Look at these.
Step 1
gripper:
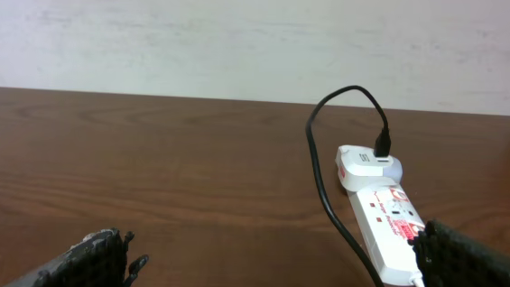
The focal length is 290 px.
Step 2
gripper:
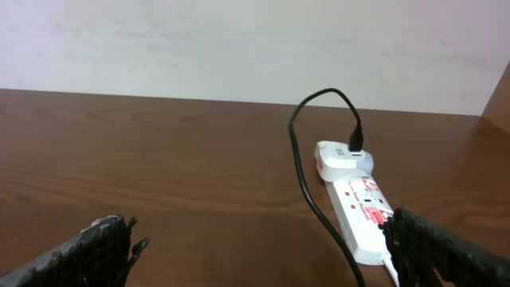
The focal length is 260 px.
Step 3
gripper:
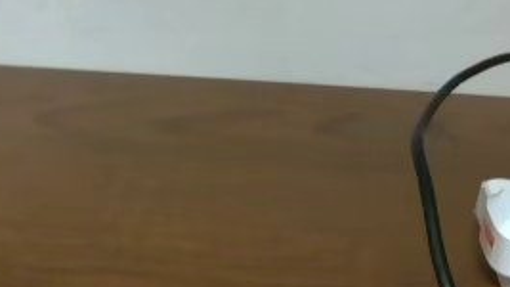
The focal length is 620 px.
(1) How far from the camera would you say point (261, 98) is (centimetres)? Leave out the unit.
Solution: 60
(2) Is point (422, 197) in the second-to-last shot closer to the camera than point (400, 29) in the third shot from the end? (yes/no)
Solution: Yes
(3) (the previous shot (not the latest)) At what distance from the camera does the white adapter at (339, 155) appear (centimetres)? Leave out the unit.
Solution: 35
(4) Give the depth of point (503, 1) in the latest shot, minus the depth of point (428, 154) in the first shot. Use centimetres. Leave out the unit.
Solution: 10
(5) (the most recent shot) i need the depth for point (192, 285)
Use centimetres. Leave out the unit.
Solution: 37
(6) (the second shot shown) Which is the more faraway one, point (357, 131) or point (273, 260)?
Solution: point (357, 131)
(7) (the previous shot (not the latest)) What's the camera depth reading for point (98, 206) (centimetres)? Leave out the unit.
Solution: 32
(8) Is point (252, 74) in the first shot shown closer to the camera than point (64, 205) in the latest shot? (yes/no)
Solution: No
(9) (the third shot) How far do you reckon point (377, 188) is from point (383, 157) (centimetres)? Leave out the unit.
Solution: 5
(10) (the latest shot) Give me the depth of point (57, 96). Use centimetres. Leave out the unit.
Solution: 60
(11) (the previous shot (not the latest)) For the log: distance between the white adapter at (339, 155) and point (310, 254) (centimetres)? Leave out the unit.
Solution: 13
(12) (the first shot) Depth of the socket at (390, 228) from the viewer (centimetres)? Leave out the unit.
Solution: 30
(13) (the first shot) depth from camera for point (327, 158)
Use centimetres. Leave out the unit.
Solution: 45
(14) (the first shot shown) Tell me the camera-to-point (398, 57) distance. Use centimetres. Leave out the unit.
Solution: 57
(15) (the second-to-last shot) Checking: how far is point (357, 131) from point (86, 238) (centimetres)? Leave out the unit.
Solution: 33
